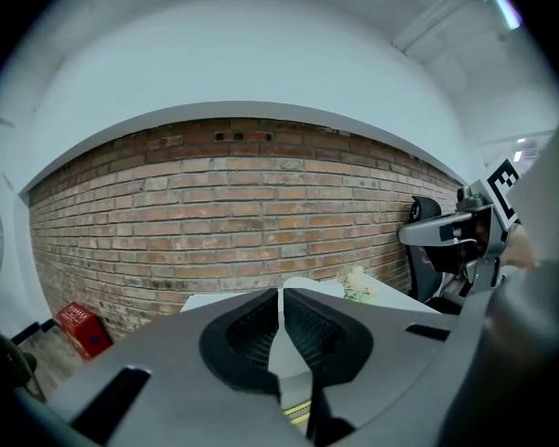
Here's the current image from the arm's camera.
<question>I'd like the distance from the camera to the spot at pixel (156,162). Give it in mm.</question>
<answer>407 millimetres</answer>
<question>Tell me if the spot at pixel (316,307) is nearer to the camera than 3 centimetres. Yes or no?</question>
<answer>no</answer>
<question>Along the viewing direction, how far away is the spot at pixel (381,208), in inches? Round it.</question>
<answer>25 inches</answer>
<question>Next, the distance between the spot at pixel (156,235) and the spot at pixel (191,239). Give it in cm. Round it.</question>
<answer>15 centimetres</answer>
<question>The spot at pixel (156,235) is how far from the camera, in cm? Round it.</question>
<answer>43 centimetres</answer>
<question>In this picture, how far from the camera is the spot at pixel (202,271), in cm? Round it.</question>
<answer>47 centimetres</answer>
